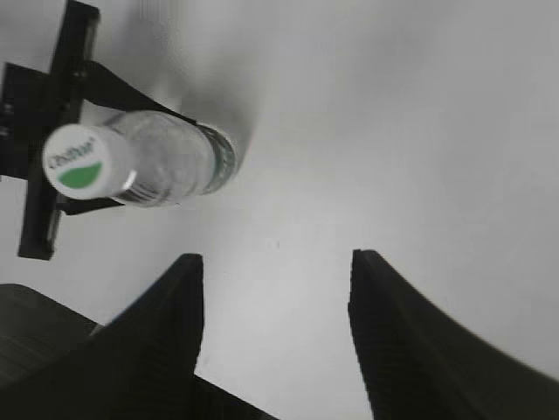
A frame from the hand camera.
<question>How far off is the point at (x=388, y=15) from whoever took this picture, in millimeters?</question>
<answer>Approx. 319 mm</answer>
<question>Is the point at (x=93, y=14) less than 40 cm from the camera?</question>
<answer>Yes</answer>
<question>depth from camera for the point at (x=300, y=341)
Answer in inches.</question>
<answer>Approx. 14.0 in</answer>
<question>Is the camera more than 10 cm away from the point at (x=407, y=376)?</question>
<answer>No</answer>
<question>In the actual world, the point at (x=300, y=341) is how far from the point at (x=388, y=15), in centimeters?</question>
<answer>Approx. 26.5 cm</answer>
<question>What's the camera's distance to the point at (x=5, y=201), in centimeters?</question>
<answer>Approx. 37.9 cm</answer>
